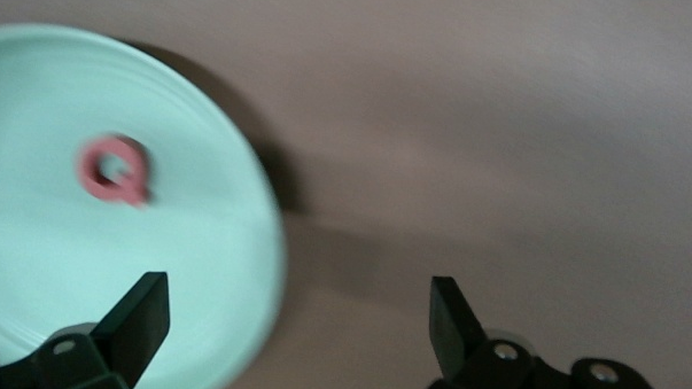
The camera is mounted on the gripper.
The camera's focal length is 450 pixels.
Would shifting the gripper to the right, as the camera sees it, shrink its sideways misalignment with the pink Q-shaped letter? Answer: No.
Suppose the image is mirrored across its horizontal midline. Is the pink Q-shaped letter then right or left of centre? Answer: Left.
